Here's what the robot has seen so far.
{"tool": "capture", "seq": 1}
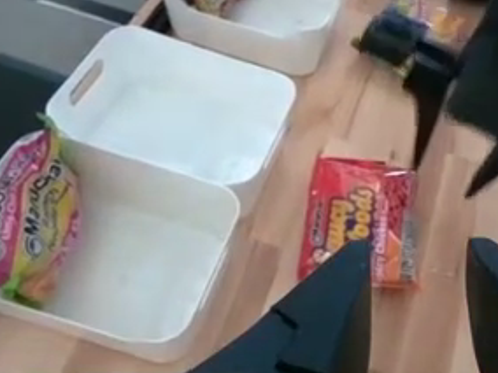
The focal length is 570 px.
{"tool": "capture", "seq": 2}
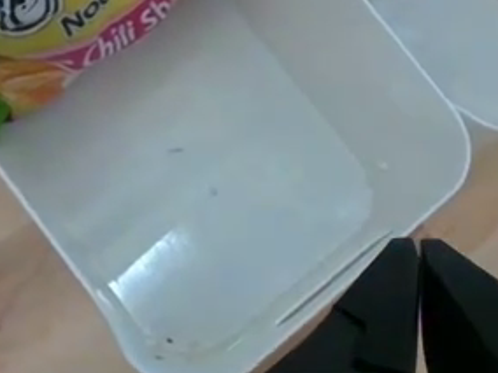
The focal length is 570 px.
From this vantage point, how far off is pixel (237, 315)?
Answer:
0.254 metres.
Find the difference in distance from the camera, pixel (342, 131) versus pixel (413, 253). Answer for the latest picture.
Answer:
0.179 metres.
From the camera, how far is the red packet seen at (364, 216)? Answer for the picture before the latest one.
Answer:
0.527 metres.
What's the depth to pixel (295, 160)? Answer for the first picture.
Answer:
0.611 metres.
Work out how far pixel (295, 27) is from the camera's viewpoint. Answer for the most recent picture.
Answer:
0.258 metres.
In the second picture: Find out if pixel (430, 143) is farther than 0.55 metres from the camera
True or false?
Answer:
False.
